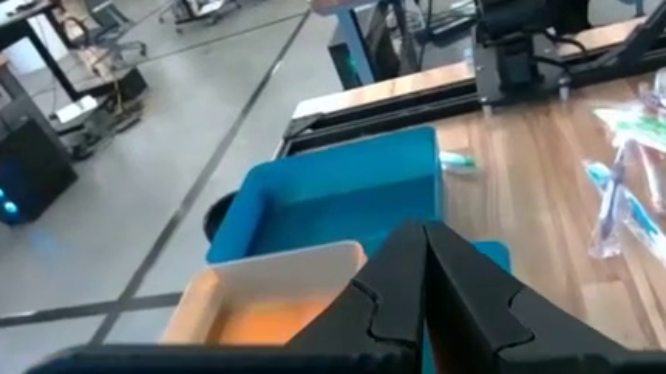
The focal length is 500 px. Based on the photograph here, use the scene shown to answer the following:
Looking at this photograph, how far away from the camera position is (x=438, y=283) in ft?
0.28

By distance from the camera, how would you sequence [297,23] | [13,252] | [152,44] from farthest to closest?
[152,44]
[297,23]
[13,252]

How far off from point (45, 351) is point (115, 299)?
1.033 feet

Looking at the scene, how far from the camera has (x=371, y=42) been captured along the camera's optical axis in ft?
6.58

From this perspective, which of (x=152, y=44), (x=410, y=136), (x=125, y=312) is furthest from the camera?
(x=152, y=44)

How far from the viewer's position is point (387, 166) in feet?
2.12

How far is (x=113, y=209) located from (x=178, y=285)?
3.698ft

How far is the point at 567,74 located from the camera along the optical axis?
65.6 cm

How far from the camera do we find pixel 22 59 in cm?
502.0

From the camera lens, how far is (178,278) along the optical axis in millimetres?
2258

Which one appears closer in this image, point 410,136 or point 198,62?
point 410,136

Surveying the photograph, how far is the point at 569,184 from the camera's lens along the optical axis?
1.719 ft

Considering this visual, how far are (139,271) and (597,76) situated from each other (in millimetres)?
2242

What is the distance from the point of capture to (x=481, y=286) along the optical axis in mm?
73

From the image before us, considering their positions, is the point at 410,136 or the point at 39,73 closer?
the point at 410,136

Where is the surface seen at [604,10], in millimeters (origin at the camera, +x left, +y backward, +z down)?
(-1320, -2271, -858)

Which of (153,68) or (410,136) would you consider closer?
(410,136)

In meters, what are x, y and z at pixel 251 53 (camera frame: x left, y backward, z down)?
(0.752, -4.709, -1.249)

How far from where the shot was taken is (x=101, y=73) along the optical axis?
502.4 centimetres

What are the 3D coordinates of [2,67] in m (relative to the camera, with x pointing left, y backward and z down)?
(2.325, -3.710, -0.851)

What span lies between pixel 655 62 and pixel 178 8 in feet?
21.14

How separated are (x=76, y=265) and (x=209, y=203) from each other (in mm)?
742

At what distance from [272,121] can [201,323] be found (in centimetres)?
280.8
